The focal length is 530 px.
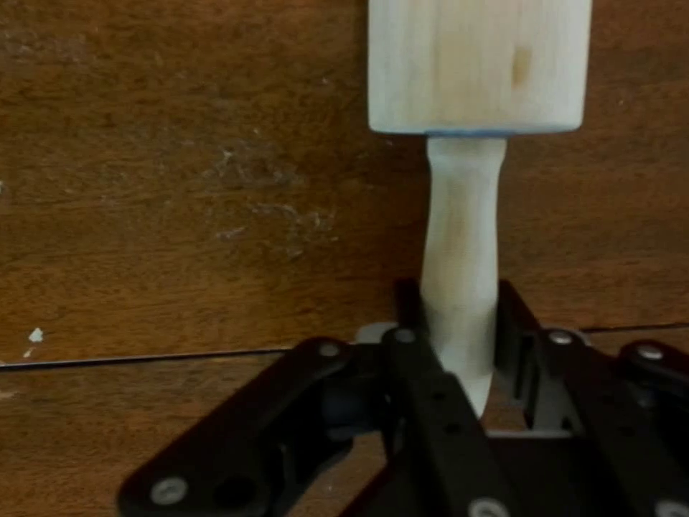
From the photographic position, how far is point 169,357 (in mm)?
185

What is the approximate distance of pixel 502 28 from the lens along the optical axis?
0.123m

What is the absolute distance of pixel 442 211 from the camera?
14.9 centimetres

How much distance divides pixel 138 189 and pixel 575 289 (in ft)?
0.507

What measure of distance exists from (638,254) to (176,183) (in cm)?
16.2

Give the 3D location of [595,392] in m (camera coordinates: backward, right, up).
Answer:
(-0.098, 0.047, -0.025)

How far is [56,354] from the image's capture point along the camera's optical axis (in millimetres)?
182

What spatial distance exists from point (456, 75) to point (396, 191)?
2.20 inches

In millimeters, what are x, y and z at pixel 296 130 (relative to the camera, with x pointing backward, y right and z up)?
(-172, -16, 42)

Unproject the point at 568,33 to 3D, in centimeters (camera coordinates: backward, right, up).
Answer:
(-12.5, 5.3, 5.4)

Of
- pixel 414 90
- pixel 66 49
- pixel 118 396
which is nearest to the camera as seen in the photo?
pixel 414 90

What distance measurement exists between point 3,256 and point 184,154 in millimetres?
69

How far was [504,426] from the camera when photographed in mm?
197

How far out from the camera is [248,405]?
10.1 cm

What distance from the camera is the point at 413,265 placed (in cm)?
18.3

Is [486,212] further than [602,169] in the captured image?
No

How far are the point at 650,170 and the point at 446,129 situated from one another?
0.094 meters

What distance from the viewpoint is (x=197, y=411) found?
18.9 centimetres

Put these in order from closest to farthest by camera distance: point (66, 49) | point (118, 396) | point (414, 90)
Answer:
point (414, 90), point (66, 49), point (118, 396)

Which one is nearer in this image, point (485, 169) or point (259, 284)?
point (485, 169)

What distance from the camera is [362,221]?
0.587 ft

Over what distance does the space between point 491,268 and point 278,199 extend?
0.238 ft

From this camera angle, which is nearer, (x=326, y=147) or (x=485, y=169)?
(x=485, y=169)
